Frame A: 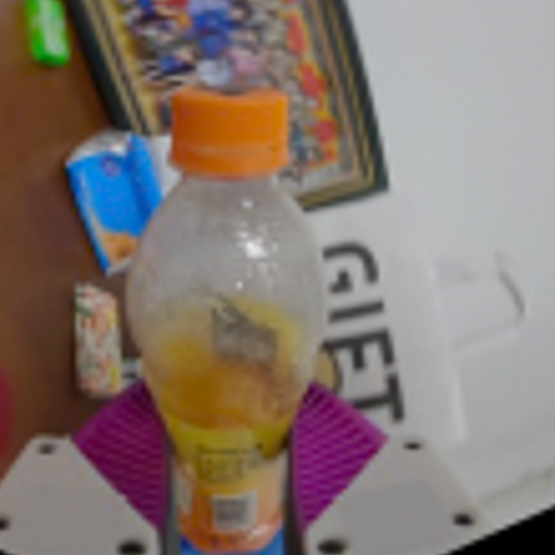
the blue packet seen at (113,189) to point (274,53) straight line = 291 mm
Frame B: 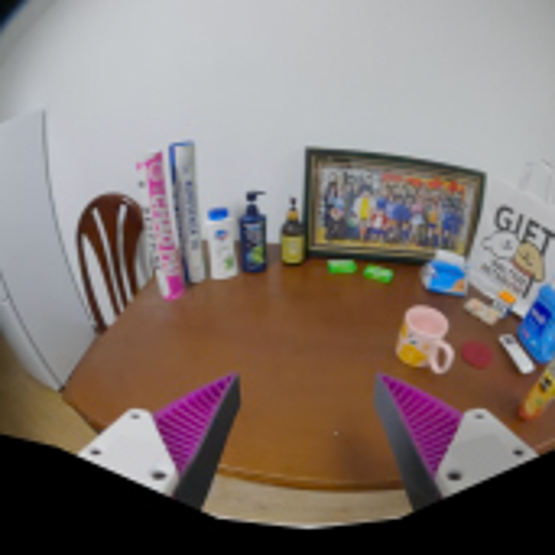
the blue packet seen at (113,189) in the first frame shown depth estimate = 437 mm
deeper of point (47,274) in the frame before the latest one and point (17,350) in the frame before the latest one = Point (47,274) in the frame before the latest one
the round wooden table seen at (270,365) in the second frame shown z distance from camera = 565 mm
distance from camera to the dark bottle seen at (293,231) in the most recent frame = 835 mm
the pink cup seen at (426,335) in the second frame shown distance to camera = 485 mm
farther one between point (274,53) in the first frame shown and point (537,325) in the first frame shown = Point (537,325) in the first frame shown
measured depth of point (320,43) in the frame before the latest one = 545 mm
